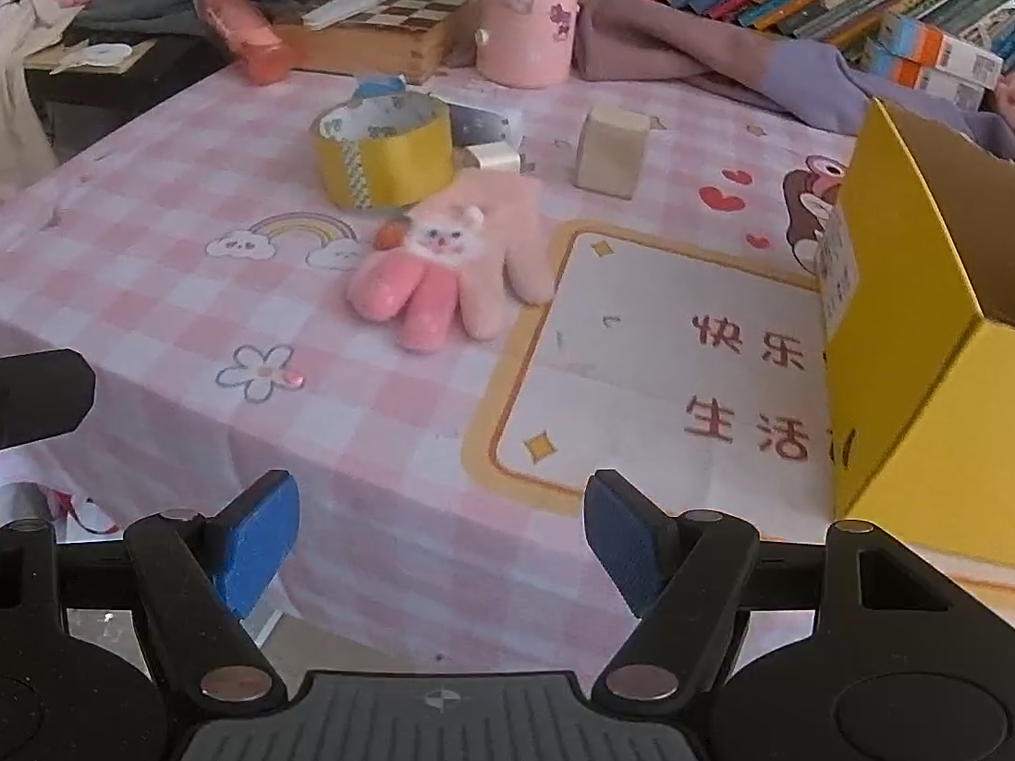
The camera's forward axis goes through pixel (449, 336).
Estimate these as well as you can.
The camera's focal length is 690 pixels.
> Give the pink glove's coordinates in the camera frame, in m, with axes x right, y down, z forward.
(0.008, -0.023, 0.349)
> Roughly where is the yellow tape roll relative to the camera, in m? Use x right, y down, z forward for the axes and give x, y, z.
(-0.029, -0.091, 0.375)
